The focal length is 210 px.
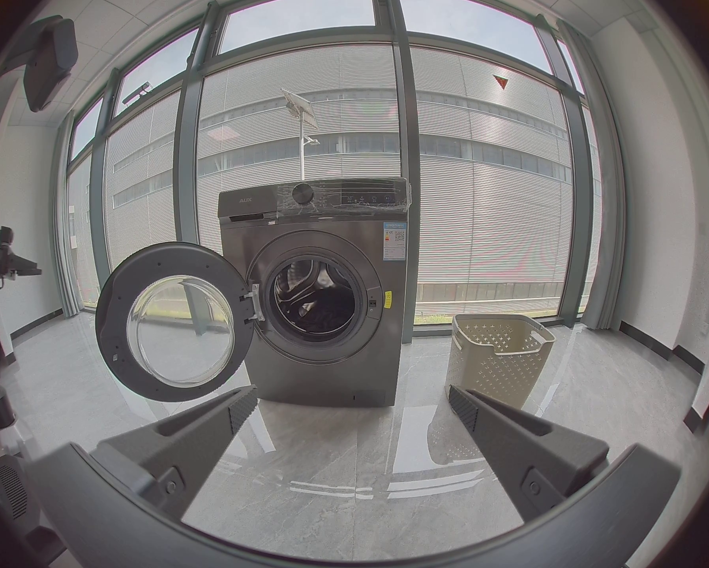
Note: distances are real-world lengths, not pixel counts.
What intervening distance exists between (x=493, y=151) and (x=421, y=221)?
26.86 inches

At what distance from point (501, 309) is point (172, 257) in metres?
1.79

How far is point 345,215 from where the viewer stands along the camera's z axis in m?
0.55

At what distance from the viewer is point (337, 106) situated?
100.2 centimetres

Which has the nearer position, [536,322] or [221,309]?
[221,309]

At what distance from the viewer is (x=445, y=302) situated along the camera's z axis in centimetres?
129.6

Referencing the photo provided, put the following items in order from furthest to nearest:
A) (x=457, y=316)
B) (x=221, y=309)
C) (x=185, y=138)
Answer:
(x=185, y=138) → (x=457, y=316) → (x=221, y=309)

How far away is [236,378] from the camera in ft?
2.90

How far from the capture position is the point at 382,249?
1.903 feet

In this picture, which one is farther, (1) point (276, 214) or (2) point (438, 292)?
(2) point (438, 292)

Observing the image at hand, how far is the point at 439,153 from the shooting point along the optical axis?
1.01m

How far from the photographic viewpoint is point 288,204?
54.2cm

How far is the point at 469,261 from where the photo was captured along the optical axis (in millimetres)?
1208

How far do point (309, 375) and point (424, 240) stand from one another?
3.119ft

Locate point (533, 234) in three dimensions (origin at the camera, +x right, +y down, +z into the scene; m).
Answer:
(1.263, -0.343, 1.150)

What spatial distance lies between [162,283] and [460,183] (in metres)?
1.42

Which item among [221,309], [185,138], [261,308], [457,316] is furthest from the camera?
[185,138]

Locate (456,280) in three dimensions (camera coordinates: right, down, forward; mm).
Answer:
(655, -23, 1244)

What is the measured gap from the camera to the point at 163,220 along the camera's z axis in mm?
1186

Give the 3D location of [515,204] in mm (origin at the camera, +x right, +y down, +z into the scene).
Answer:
(1059, -522, 1094)

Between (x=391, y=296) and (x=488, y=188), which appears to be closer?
(x=391, y=296)

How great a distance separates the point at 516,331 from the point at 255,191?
1.15 metres

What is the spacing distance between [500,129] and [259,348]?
178.5 cm
